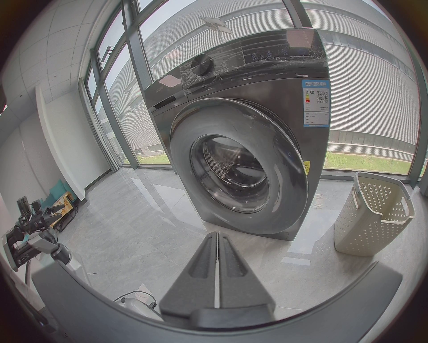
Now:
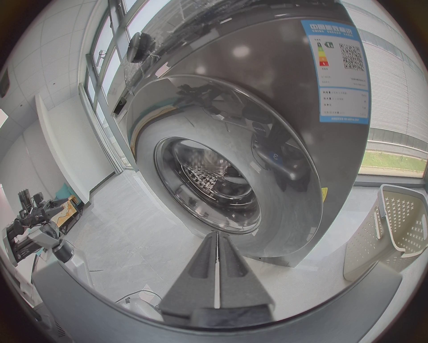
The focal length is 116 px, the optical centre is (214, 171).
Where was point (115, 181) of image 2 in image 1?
[111, 179]
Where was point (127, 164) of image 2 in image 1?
[124, 162]
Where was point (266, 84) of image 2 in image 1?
[281, 109]
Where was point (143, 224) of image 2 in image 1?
[150, 216]
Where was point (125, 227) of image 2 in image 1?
[130, 220]
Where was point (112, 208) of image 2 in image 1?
[112, 203]
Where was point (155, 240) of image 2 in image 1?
[164, 229]
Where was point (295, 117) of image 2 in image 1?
[292, 125]
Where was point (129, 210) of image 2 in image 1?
[132, 204]
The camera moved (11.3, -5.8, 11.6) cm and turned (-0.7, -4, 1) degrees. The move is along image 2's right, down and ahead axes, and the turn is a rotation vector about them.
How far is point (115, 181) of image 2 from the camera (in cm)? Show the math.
Match in image 1: (111, 179)
Lens distortion: too large to triangulate
Depth ≈ 230.8 cm
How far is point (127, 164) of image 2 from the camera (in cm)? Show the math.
Match in image 1: (124, 162)
Lens distortion: too large to triangulate
Depth ≈ 280.8 cm
